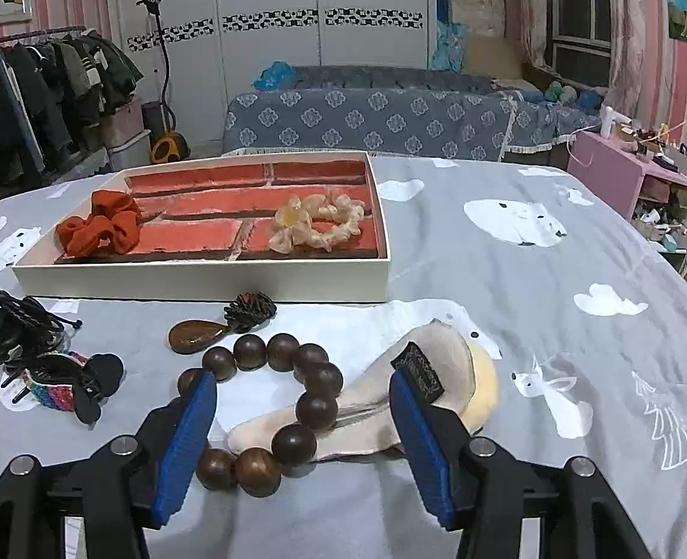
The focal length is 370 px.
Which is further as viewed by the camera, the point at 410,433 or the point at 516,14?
the point at 516,14

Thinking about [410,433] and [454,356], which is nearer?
[410,433]

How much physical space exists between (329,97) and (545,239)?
1286 millimetres

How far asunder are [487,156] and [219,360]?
1.646 meters

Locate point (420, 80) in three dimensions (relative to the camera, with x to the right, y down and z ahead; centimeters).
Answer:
(68.9, -165.6, 270.4)

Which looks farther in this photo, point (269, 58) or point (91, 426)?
point (269, 58)

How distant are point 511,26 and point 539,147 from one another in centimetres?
231.6

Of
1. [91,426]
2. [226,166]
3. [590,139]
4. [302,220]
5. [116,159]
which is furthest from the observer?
[116,159]

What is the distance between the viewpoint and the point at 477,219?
33.9cm

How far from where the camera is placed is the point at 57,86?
1.309 m

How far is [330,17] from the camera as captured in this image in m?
2.692

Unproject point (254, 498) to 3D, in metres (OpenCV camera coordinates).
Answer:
(-0.036, 0.096, 0.135)

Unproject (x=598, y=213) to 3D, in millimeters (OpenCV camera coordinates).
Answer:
(312, -80, 360)

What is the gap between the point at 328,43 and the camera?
284.7 cm

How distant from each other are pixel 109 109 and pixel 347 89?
171.1cm

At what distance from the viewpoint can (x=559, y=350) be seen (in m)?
0.204

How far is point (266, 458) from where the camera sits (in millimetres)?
135

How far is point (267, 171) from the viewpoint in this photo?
0.428 meters

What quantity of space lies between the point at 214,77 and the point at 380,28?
5.305ft

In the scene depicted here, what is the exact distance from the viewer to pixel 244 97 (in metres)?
1.343

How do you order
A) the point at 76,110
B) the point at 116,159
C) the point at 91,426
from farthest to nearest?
the point at 116,159 > the point at 76,110 > the point at 91,426

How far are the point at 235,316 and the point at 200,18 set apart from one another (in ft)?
11.733

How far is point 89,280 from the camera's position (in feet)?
0.777
